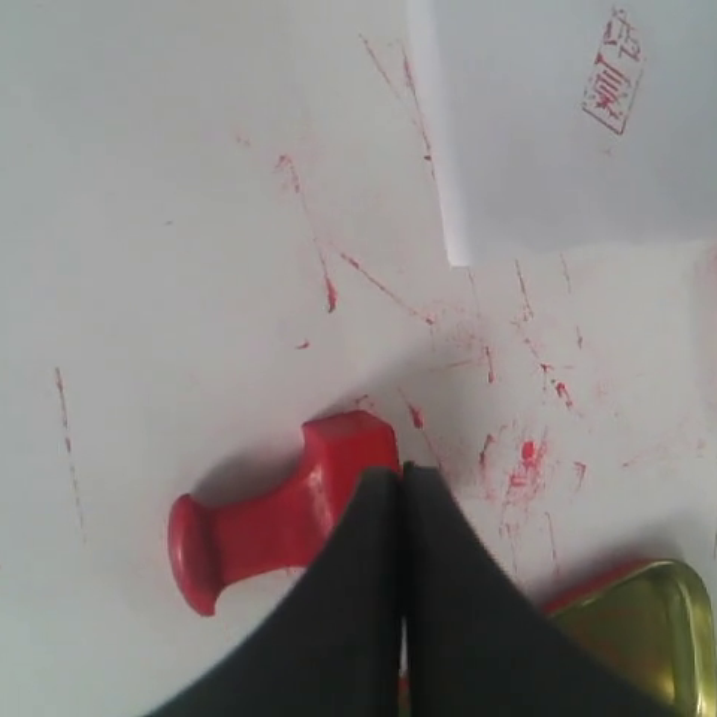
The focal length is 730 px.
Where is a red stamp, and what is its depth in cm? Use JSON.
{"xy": [265, 516], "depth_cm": 16.9}
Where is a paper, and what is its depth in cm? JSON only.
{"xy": [617, 135], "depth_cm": 23.0}
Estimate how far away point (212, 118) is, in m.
0.17
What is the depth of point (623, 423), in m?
0.24
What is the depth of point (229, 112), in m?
0.17
